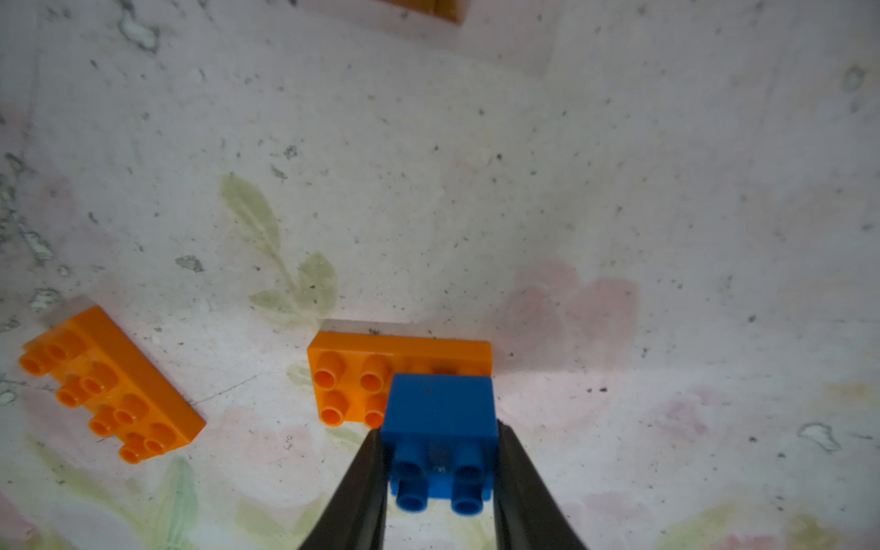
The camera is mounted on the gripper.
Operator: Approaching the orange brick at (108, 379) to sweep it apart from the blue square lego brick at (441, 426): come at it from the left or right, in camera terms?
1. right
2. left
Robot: 1.
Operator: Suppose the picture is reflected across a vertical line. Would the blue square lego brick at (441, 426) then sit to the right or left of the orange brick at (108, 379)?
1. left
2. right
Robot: 1.
